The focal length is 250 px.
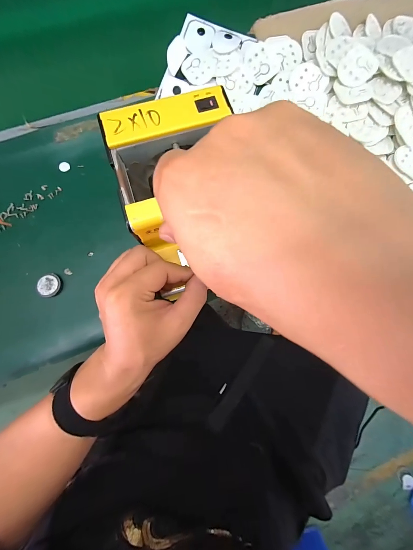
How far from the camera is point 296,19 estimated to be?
1.200 feet

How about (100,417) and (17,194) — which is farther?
(17,194)

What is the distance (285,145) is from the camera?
80mm

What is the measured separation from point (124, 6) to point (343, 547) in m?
1.86

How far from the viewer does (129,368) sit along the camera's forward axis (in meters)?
0.25

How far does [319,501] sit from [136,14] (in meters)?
1.05

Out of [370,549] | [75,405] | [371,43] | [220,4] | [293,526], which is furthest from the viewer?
[370,549]

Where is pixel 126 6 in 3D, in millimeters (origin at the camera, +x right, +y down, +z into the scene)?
(-188, -641, 541)

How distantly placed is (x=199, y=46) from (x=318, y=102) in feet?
0.70

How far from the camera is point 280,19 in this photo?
1.209 ft

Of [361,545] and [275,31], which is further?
[361,545]

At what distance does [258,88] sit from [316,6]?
6.45 inches

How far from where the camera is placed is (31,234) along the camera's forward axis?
1.199ft

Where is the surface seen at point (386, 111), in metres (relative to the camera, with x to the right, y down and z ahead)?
(0.271, -0.249, 0.339)

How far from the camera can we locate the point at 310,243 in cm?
7.5

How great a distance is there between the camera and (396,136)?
0.35 meters

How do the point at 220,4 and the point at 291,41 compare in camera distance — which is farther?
the point at 220,4

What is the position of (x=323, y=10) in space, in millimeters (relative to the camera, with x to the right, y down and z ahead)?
(191, -434, 358)

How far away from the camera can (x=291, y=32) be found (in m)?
0.37

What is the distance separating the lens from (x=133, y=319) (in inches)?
8.72

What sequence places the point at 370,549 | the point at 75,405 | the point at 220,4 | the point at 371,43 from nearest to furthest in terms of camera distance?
the point at 75,405 < the point at 371,43 < the point at 220,4 < the point at 370,549

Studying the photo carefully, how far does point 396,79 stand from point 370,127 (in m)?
0.08

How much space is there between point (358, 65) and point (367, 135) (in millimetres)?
104
